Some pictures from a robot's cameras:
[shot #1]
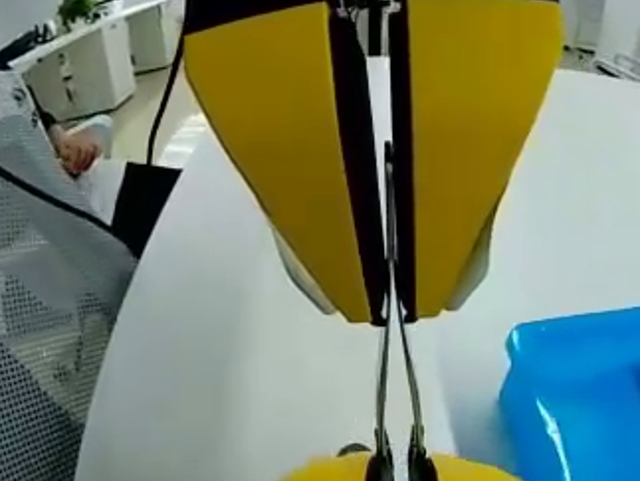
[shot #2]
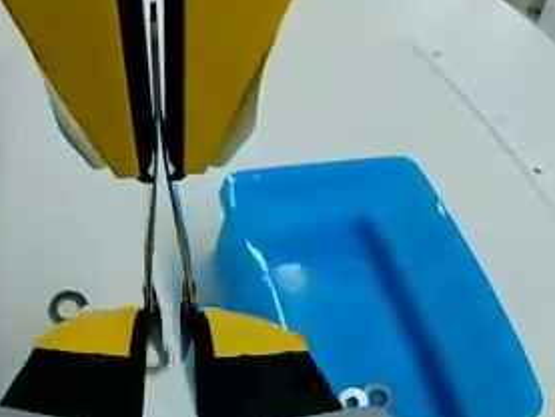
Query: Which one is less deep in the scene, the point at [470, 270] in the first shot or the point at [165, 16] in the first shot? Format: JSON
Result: {"result": "point at [470, 270] in the first shot"}
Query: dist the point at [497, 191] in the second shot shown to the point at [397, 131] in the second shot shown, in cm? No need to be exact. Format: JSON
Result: {"result_cm": 11}
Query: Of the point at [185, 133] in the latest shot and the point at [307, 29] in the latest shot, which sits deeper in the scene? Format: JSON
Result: {"result": "point at [307, 29] in the latest shot"}
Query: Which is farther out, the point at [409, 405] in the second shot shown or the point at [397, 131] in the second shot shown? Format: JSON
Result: {"result": "point at [397, 131] in the second shot shown"}
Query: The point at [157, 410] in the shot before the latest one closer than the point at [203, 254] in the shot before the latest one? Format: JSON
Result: {"result": true}
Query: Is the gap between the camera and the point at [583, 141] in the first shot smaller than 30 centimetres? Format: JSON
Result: {"result": false}
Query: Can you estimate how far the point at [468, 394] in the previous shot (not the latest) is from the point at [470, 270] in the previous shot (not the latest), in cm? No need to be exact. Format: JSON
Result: {"result_cm": 17}
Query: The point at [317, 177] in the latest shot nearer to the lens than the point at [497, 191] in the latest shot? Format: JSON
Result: {"result": true}
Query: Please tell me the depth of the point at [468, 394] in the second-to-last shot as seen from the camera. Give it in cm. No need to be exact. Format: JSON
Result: {"result_cm": 20}
